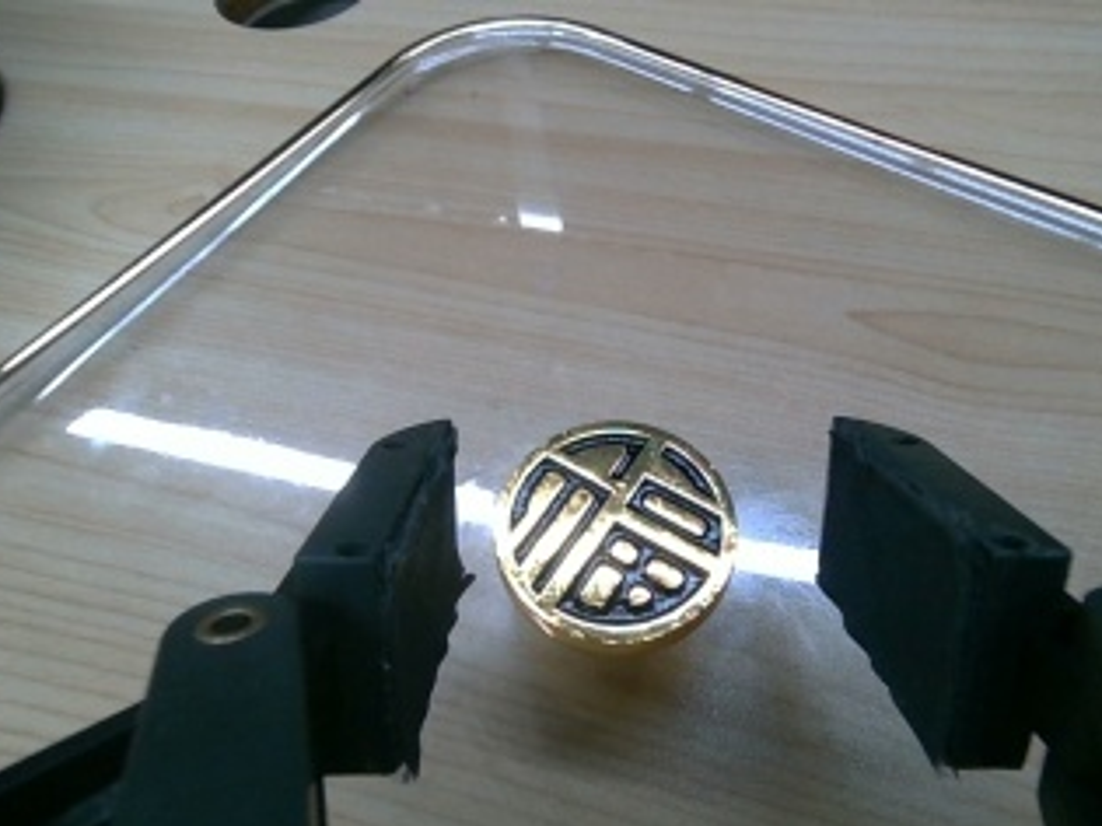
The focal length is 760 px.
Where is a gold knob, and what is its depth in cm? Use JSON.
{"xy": [617, 519], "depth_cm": 11.4}
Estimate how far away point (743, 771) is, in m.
0.114
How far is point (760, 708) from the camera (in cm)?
11.8
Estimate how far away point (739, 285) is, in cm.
16.4
